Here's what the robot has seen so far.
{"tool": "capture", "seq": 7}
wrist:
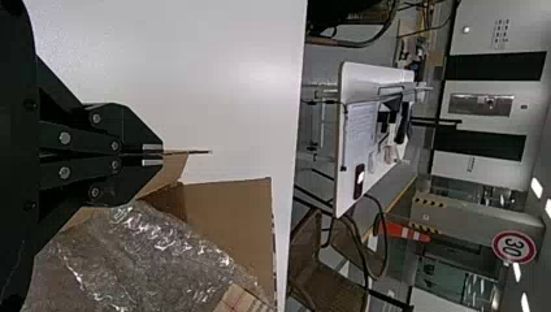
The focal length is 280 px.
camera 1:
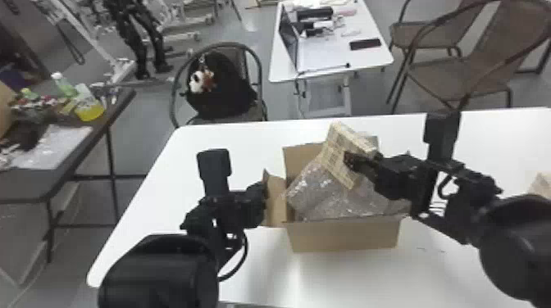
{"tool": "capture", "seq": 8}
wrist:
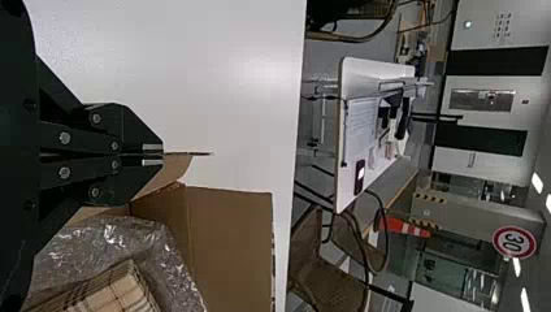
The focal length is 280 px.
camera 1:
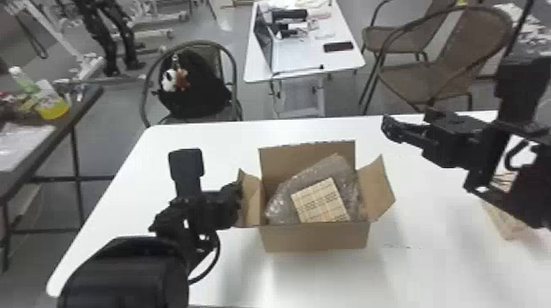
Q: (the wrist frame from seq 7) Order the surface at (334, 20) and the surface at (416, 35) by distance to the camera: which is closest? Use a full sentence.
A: Checking the surface at (334, 20) against the surface at (416, 35), the one with less depth is the surface at (334, 20).
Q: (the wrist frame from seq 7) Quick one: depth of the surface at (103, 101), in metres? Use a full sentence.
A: The distance between the lens and the surface at (103, 101) is 0.26 m.
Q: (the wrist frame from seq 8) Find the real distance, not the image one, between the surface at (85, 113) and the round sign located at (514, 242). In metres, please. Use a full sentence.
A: The straight-line distance between the surface at (85, 113) and the round sign located at (514, 242) is 4.99 m.
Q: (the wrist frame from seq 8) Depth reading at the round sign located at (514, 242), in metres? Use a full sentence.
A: Looking through the camera, the round sign located at (514, 242) is about 3.71 m away.
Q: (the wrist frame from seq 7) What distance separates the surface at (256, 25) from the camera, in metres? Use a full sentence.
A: Along the camera's viewing axis, the surface at (256, 25) is 0.42 m out.
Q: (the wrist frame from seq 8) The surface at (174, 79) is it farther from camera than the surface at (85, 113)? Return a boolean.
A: True
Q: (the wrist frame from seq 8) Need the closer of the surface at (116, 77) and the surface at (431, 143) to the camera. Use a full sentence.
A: Of the two, the surface at (116, 77) and the surface at (431, 143), the one nearest the camera is the surface at (116, 77).
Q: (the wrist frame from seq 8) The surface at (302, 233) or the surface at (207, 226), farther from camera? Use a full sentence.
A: Between the surface at (302, 233) and the surface at (207, 226), the object deeper in the scene is the surface at (302, 233).
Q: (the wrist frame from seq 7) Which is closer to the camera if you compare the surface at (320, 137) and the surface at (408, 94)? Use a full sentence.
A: The surface at (320, 137) and the surface at (408, 94) differ in depth, and the closer of them is the surface at (408, 94).
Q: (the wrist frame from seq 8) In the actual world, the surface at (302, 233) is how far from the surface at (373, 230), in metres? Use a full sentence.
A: A string stretched from the surface at (302, 233) to the surface at (373, 230) would measure 3.41 m.
